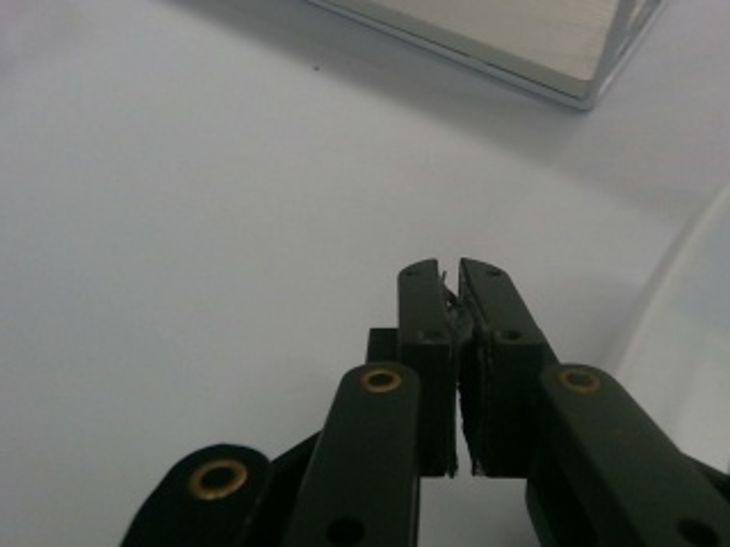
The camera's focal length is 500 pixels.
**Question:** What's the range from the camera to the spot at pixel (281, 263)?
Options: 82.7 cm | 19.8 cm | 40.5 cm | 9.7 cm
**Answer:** 19.8 cm

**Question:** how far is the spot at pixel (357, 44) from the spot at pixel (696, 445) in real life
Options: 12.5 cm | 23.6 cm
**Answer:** 23.6 cm

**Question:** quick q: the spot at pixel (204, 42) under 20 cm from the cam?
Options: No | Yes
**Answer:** No

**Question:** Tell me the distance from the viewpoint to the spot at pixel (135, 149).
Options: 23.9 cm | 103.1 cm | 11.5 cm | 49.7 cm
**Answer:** 23.9 cm

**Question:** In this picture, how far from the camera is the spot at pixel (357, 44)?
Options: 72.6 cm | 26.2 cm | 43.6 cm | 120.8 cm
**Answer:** 26.2 cm

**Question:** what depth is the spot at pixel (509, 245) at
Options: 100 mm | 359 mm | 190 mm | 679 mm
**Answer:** 190 mm

